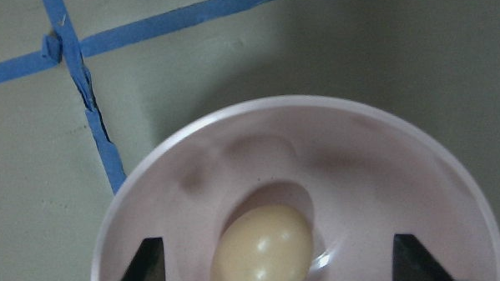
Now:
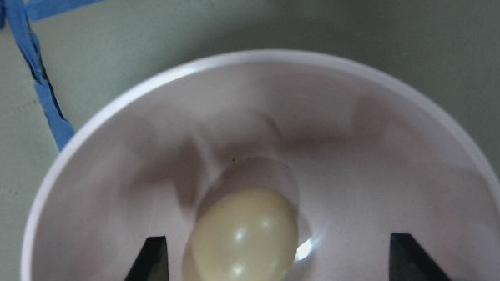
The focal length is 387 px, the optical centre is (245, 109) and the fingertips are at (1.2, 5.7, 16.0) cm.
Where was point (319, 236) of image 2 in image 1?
[334, 248]
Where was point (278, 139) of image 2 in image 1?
[298, 163]
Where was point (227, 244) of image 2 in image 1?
[250, 253]
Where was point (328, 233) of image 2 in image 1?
[342, 245]
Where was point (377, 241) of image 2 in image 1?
[387, 252]
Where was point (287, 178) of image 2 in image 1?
[305, 196]
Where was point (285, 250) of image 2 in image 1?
[302, 258]
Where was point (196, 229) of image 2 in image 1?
[223, 240]
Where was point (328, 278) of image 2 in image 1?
out of view
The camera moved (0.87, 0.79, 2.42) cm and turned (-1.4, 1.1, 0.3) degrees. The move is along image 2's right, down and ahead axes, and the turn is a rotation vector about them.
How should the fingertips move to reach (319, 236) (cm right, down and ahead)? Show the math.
Same point in image 1: (334, 248)
Lens distortion: small
Corrected for the turn = (334, 248) rotated by (1.4, -1.1, -0.3) degrees = (326, 236)
Disparity in x = 326 - 319 = 7 px, too small to triangulate
Depth ~ 18.0 cm
Right of the camera = (x - centre x) * depth / focal length = (319 - 245) * 18.0 / 387 = 3.4 cm
Down from the camera = (y - centre y) * depth / focal length = (236 - 109) * 18.0 / 387 = 5.9 cm
From the fingertips = (right, down, depth) - fingertips = (3.4, 5.9, 18.0) - (1.2, 5.7, 16.0) = (2.2, 0.2, 2.0) cm
Between the fingers? no
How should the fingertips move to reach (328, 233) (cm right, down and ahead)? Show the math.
Same point in image 1: (342, 245)
Lens distortion: small
Corrected for the turn = (342, 245) rotated by (1.4, -1.1, -0.3) degrees = (334, 233)
Disparity in x = 334 - 328 = 6 px, too small to triangulate
Depth ~ 17.9 cm
Right of the camera = (x - centre x) * depth / focal length = (328 - 245) * 17.9 / 387 = 3.8 cm
Down from the camera = (y - centre y) * depth / focal length = (233 - 109) * 17.9 / 387 = 5.7 cm
From the fingertips = (right, down, depth) - fingertips = (3.8, 5.7, 17.9) - (1.2, 5.7, 16.0) = (2.6, 0.0, 1.9) cm
Between the fingers? no
